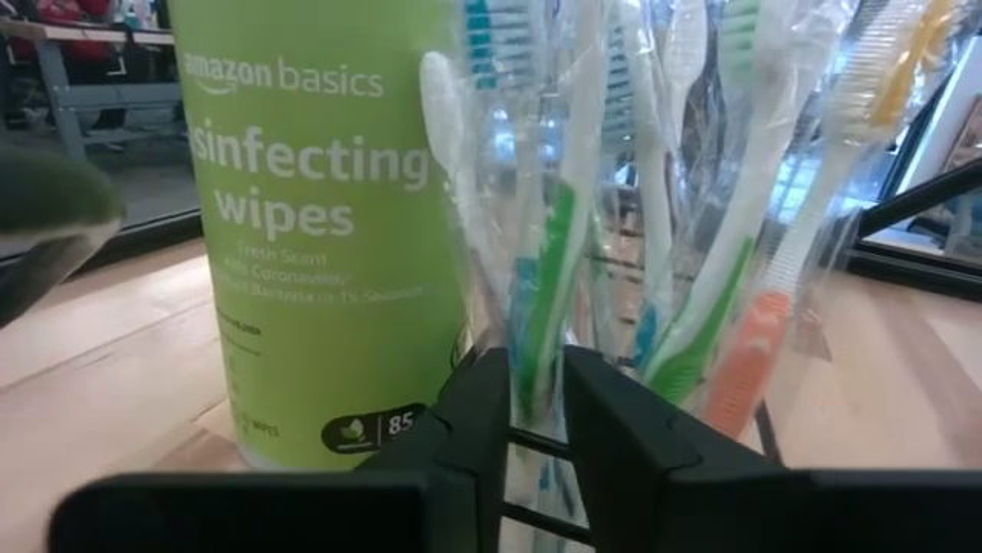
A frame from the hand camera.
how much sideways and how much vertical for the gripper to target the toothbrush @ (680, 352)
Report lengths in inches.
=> Right by 1.0 in / up by 0.4 in.
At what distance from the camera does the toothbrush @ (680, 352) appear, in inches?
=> 3.8 in.
